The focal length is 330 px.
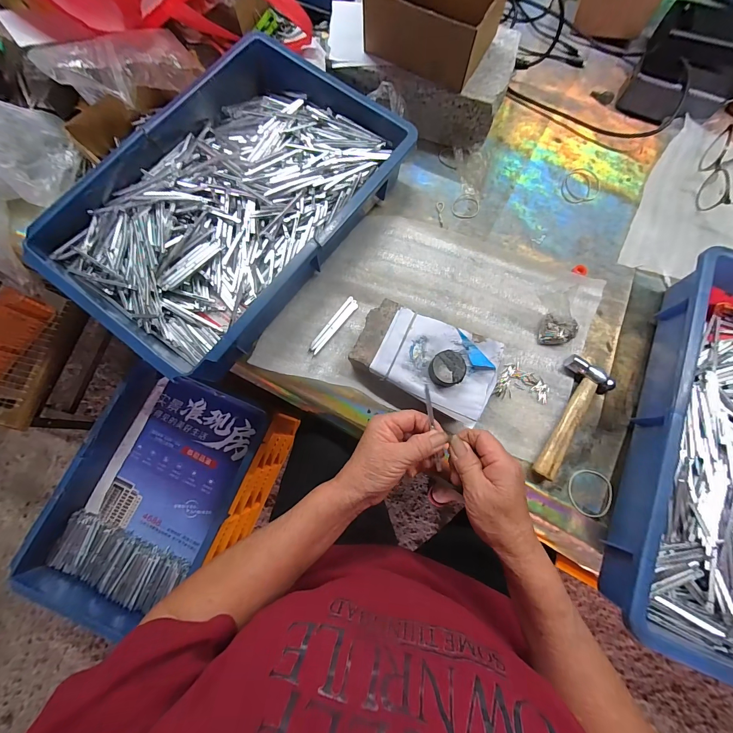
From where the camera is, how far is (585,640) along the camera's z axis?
0.257 m

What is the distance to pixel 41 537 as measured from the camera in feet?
1.789

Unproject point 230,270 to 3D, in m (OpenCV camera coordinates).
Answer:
(-0.181, -0.128, 0.440)

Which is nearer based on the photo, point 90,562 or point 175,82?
point 175,82

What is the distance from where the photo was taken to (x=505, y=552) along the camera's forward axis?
0.899ft

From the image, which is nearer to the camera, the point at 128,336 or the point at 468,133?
the point at 128,336

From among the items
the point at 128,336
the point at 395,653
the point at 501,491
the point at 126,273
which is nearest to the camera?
the point at 395,653

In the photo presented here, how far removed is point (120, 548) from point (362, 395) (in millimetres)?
542

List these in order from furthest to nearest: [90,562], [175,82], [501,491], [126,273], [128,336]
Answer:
[90,562] → [175,82] → [126,273] → [128,336] → [501,491]

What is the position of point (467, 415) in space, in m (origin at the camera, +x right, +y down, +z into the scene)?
(0.115, 0.056, 0.376)

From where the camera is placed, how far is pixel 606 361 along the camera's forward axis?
16.78 inches

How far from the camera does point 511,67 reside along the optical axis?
1.430ft

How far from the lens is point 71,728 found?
17.5 centimetres

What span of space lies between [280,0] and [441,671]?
0.772 meters

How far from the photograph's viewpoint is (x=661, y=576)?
33.6 cm

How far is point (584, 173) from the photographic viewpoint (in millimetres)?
489

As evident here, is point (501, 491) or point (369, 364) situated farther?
point (369, 364)

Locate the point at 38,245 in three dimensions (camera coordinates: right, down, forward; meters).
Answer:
(-0.377, -0.139, 0.379)

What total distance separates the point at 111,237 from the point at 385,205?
14.29 inches

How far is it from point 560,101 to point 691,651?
2.333 feet

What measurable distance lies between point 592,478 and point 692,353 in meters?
0.173

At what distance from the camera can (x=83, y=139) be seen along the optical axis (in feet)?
1.437

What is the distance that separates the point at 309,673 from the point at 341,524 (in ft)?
0.385
